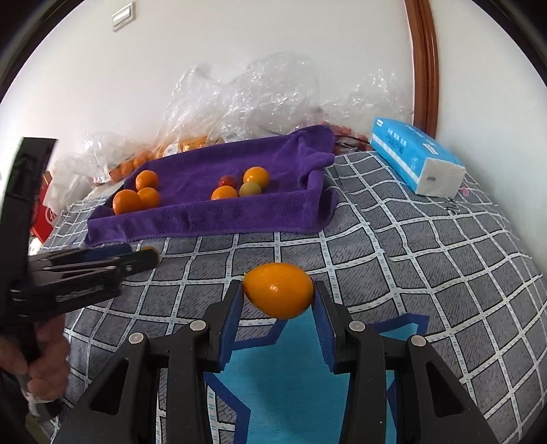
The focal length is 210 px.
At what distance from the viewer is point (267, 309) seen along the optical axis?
0.330 feet

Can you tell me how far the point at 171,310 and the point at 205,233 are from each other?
93 mm

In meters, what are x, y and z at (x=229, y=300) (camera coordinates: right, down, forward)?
(-0.022, 0.031, 0.091)

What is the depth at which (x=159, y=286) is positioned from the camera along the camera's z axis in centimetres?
17.0

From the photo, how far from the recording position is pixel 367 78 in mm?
347

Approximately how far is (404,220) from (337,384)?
0.16 meters

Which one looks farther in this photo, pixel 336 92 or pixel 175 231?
pixel 336 92

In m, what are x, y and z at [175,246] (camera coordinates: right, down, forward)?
(-0.113, 0.015, 0.212)

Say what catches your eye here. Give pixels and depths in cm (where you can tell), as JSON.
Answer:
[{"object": "oval orange fruit", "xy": [279, 294], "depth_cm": 9.7}, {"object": "purple towel", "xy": [212, 218], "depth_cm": 20.6}, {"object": "red box", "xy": [46, 212]}, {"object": "blue tissue pack", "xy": [414, 157], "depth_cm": 20.9}]

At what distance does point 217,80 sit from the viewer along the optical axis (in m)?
0.36

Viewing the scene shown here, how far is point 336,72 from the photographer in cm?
38.6

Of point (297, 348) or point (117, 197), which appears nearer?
point (297, 348)

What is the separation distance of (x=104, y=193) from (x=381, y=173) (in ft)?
1.90

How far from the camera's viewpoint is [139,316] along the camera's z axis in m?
0.14

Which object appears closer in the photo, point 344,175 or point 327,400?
point 327,400

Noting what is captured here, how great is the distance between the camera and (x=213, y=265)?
0.18m

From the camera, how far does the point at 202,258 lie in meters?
0.19

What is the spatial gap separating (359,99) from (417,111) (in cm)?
20.9
